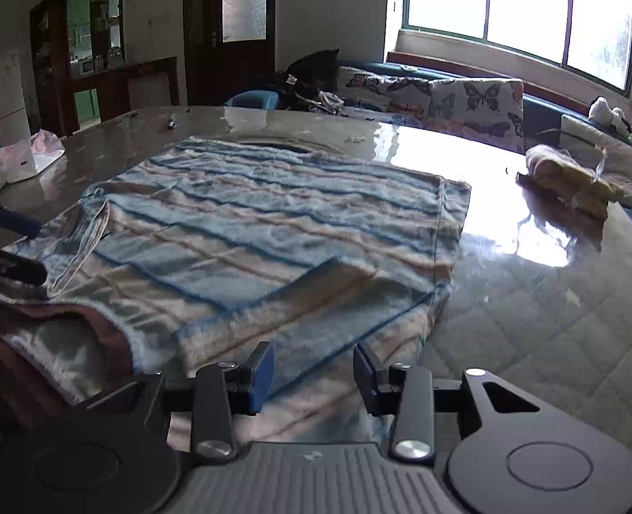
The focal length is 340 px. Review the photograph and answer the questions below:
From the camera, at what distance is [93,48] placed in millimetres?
2705

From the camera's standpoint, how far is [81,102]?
3.58m

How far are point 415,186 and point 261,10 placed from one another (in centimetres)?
291.1

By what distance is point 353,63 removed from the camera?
193.4cm

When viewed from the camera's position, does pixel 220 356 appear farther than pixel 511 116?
No

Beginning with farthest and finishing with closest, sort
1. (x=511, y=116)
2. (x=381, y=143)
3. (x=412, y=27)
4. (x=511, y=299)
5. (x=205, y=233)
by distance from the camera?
(x=412, y=27), (x=511, y=116), (x=381, y=143), (x=205, y=233), (x=511, y=299)

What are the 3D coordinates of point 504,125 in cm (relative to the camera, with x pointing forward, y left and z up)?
(161.1, -106.7, 74.9)

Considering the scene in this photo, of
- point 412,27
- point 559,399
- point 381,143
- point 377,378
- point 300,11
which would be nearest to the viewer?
point 377,378

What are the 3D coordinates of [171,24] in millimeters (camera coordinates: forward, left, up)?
(2278, 1257, 2062)

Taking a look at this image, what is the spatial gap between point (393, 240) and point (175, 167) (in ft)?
1.01

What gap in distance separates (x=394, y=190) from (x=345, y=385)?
0.810ft

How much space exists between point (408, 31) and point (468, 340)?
9.372 ft

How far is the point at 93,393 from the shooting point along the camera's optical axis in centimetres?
14.5

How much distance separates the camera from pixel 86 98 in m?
3.61

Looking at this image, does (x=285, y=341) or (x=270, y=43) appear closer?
(x=285, y=341)

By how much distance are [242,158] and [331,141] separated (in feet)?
0.50

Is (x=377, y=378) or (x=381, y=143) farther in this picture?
(x=381, y=143)

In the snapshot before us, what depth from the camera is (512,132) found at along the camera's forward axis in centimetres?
160.7

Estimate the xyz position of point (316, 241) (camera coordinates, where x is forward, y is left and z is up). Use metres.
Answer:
(0.266, -0.001, 0.012)

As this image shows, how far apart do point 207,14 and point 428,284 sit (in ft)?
10.57

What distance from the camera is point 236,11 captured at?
2395 mm

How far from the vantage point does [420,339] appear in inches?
7.41

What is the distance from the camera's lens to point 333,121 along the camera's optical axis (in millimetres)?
634
